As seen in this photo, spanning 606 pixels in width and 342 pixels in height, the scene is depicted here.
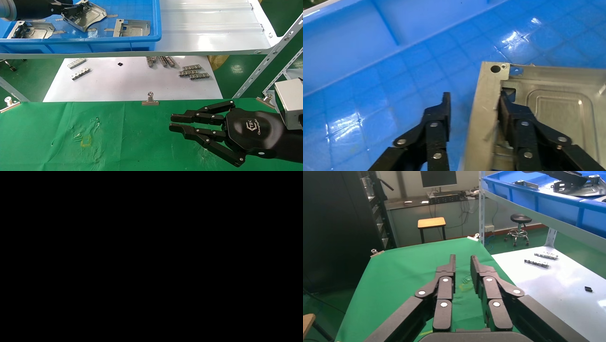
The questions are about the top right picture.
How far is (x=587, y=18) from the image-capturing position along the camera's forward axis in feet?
0.956

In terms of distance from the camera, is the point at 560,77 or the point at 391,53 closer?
the point at 560,77

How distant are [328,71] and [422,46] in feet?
0.469

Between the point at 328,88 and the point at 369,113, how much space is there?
0.098m

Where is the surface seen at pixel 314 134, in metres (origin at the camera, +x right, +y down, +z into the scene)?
(-0.185, 0.065, 0.264)

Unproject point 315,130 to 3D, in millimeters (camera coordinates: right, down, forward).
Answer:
(-186, 60, 268)

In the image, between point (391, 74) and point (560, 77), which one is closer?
point (560, 77)

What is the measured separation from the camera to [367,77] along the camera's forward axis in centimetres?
30.9

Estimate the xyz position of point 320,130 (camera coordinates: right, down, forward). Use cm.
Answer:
(-17.8, 6.1, 26.5)

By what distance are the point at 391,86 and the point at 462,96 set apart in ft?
0.349

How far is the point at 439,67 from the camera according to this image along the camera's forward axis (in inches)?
11.42

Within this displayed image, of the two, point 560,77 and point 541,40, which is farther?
point 541,40

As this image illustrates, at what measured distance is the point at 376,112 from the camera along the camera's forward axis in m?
0.265

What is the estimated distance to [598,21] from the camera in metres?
0.284

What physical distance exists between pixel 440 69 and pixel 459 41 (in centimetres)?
6.0

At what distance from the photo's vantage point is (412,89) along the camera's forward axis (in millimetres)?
276

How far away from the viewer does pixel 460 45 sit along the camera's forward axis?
30.9cm

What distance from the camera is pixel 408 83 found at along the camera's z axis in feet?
0.930

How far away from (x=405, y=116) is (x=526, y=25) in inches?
8.87

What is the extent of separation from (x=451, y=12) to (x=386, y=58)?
128 mm

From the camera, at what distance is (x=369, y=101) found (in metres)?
0.279
